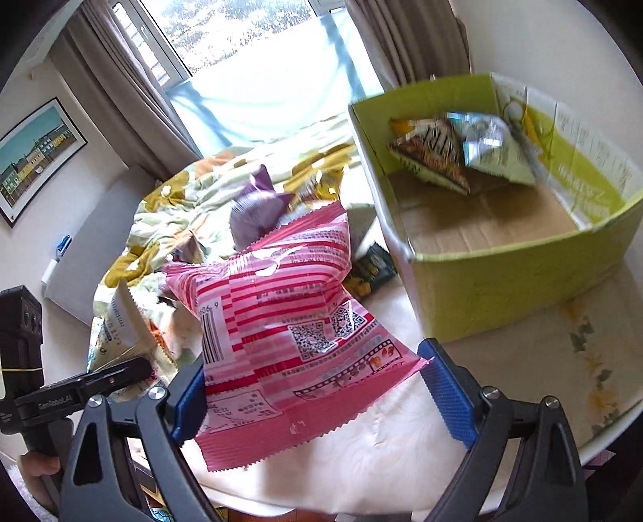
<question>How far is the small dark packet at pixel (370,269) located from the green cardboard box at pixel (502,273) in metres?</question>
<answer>0.156 meters.</answer>
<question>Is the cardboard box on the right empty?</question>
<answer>No, there are snack packets inside it.</answer>
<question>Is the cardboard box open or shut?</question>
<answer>Open at the top</answer>
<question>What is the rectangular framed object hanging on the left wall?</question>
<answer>It is a framed picture showing buildings.</answer>
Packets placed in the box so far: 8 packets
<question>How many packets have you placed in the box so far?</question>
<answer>I have placed 8 packets in the box so far.</answer>
